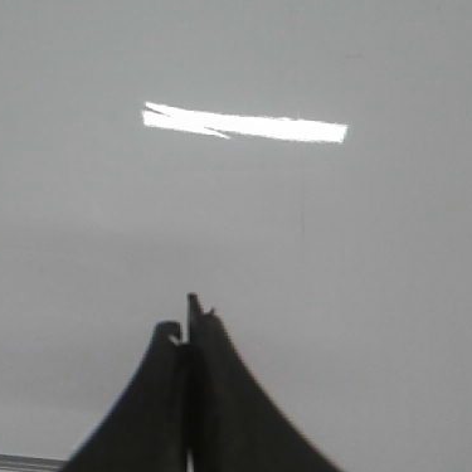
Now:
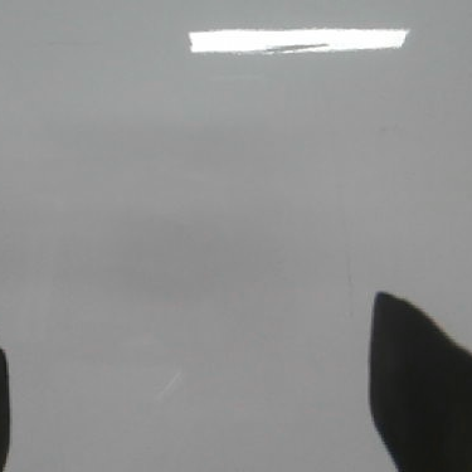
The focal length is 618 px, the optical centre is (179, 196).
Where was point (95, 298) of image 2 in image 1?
[16, 220]
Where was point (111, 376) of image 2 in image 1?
[24, 314]
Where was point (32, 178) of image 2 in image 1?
out of view
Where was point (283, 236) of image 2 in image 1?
[232, 162]
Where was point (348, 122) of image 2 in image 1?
[307, 45]
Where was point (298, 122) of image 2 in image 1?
[257, 41]
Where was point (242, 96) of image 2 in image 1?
[200, 8]
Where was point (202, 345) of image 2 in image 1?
[132, 281]
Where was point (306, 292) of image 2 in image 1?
[252, 227]
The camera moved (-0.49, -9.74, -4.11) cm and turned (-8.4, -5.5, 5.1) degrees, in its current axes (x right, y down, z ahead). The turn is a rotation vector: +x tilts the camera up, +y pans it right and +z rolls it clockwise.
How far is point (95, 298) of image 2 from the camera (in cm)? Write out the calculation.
In image 1: (16, 220)
Lens distortion: small
Corrected for the turn = (16, 220) rotated by (8.4, 5.5, -5.1) degrees = (76, 141)
Disparity in y = 141 - 298 = -157 px
Pixels from centre = 141 - 196 = -55 px
Depth = (focal length · move down - pixels from centre · move ahead) / disparity = (618 · (-9.74) - (-55) · (-4.11)) / (-157) = (-6019.32 - 226.05) / (-157) = -6245.37 / (-157) = 39.8 cm
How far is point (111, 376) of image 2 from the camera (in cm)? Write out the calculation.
In image 1: (24, 314)
Lens distortion: small
Corrected for the turn = (24, 314) rotated by (8.4, 5.5, -5.1) degrees = (95, 231)
Disparity in y = 231 - 376 = -145 px
Pixels from centre = 231 - 196 = 35 px
Depth = (focal length · move down - pixels from centre · move ahead) / disparity = (618 · (-9.74) - 35 · (-4.11)) / (-145) = (-6019.32 - (-143.85)) / (-145) = -5875.47 / (-145) = 40.5 cm
